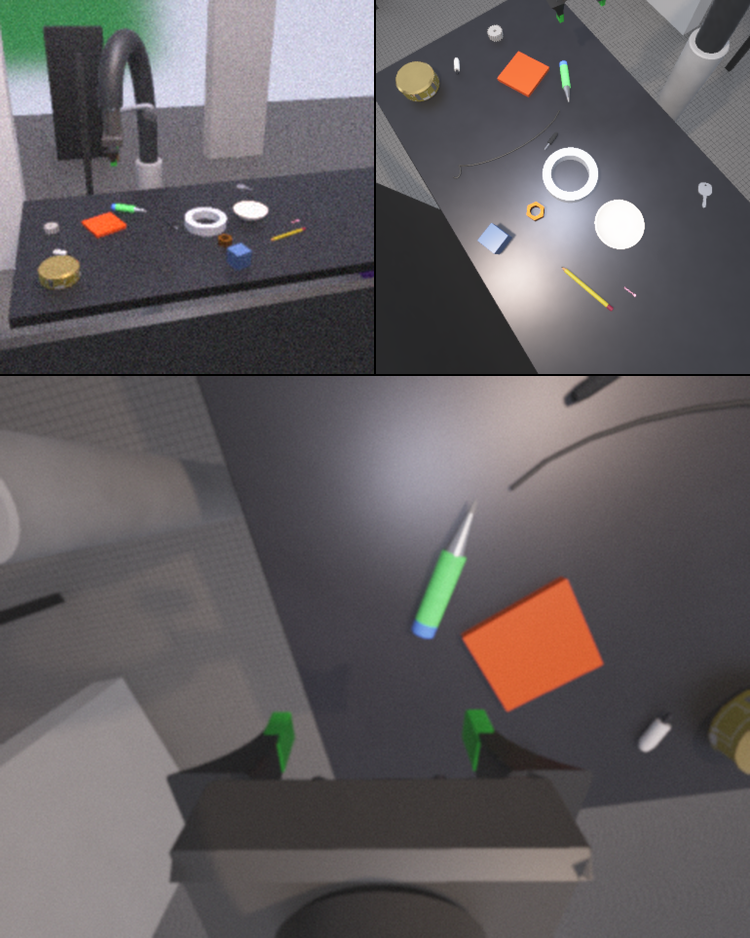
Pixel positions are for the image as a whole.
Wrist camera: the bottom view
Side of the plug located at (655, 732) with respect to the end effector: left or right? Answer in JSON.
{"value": "right"}
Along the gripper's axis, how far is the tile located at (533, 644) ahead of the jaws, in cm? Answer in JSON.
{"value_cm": 12.7}
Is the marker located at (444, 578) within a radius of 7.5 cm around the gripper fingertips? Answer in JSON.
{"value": false}
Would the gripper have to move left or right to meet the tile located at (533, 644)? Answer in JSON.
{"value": "right"}
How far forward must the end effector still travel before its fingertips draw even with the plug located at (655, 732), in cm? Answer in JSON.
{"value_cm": 12.5}
